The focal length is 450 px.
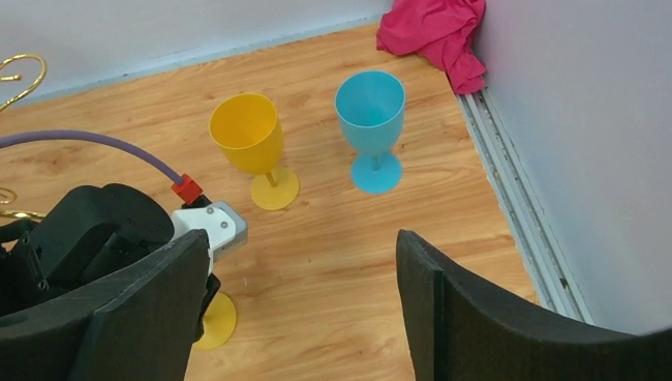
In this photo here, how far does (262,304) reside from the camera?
1.904 ft

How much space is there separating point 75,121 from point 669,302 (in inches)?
34.97

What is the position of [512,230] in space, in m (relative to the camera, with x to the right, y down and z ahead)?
(0.233, 0.053, 0.599)

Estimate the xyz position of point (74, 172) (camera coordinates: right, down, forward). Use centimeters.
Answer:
(-43.7, -3.0, 72.1)

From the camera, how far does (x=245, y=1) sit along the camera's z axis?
758mm

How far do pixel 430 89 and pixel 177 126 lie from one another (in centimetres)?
42.5

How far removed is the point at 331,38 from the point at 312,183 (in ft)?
0.983

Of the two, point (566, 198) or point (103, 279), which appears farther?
point (566, 198)

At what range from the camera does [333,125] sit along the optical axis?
70.6cm

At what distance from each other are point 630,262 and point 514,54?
0.315 metres

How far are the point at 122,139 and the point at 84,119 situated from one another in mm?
101

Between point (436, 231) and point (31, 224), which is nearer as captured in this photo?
point (31, 224)

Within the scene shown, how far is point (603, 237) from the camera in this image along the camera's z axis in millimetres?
520

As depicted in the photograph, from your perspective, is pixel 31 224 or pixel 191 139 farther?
pixel 191 139

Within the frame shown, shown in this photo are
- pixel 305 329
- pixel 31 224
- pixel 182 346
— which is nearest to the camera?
pixel 182 346

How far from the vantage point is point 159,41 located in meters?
0.793

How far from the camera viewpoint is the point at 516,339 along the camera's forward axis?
62 millimetres

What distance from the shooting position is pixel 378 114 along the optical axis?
571 millimetres

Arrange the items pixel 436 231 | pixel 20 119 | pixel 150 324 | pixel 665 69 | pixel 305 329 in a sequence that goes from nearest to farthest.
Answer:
pixel 150 324 < pixel 665 69 < pixel 305 329 < pixel 436 231 < pixel 20 119

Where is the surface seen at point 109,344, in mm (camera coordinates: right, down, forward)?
(-41, 28, 78)

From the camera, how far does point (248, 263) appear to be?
61.0 cm

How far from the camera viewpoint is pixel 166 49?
811 millimetres

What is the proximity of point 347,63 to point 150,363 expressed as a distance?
0.718 metres
